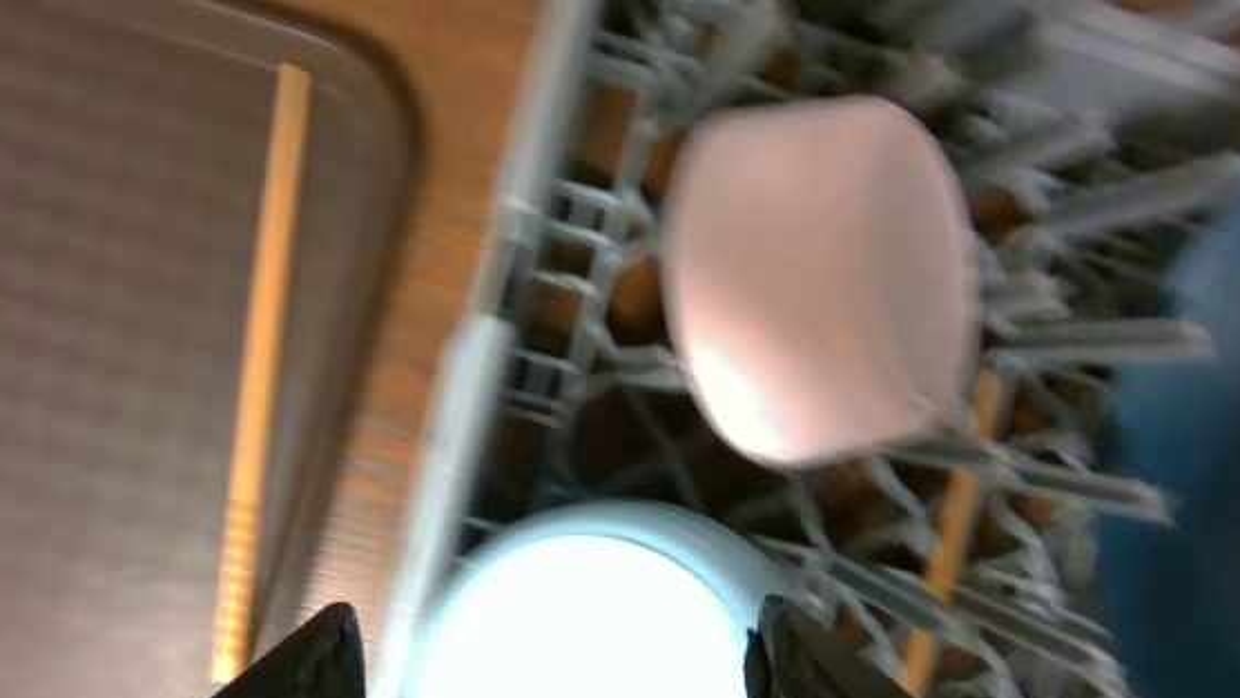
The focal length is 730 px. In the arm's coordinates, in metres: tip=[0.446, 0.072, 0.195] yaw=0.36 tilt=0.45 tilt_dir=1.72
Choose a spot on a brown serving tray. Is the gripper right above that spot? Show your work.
Brown serving tray: at (52, 123)
Spot straight below the gripper: (507, 531)
Gap right in the image ≈ -0.170 m
Gap up in the image ≈ 0.140 m
Image right, in the arm's axes = (cos(yaw), sin(yaw)) = (cos(0.36), sin(0.36)) = (0.936, 0.352)
Image up, in the arm's axes = (-sin(yaw), cos(yaw)) = (-0.352, 0.936)
Move = gap right × image right + gap up × image up = -0.170 × (0.936, 0.352) + 0.140 × (-0.352, 0.936) = (-0.208, 0.071) m
New position = tip + move = (0.446, 0.072) + (-0.208, 0.071) = (0.238, 0.143) m
Distance to move = √((-0.208)² + 0.071²) = 0.220 m
Lined up (within 0.02 m)? 0.220 ≥ 0.02, so no
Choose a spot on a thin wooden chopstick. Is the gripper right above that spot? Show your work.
Thin wooden chopstick: at (295, 85)
Spot straight below the gripper: (507, 531)
Gap right in the image ≈ -0.080 m
Gap up in the image ≈ 0.157 m
Image right, in the arm's axes = (cos(yaw), sin(yaw)) = (cos(0.36), sin(0.36)) = (0.936, 0.352)
Image up, in the arm's axes = (-sin(yaw), cos(yaw)) = (-0.352, 0.936)
Move = gap right × image right + gap up × image up = -0.080 × (0.936, 0.352) + 0.157 × (-0.352, 0.936) = (-0.130, 0.119) m
New position = tip + move = (0.446, 0.072) + (-0.130, 0.119) = (0.316, 0.191) m
Distance to move = √((-0.130)² + 0.119²) = 0.176 m
Lined up (within 0.02 m)? 0.176 ≥ 0.02, so no
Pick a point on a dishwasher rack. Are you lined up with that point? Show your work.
Dishwasher rack: at (1113, 197)
Spot straight below the gripper: (507, 531)
Gap right in the image ≈ 0.231 m
Gap up in the image ≈ 0.115 m
Image right, in the arm's axes = (cos(yaw), sin(yaw)) = (cos(0.36), sin(0.36)) = (0.936, 0.352)
Image up, in the arm's axes = (-sin(yaw), cos(yaw)) = (-0.352, 0.936)
Move = gap right × image right + gap up × image up = 0.231 × (0.936, 0.352) + 0.115 × (-0.352, 0.936) = (0.176, 0.189) m
New position = tip + move = (0.446, 0.072) + (0.176, 0.189) = (0.622, 0.261) m
Distance to move = √(0.176² + 0.189²) = 0.258 m
Lined up (within 0.02 m)? 0.258 ≥ 0.02, so no
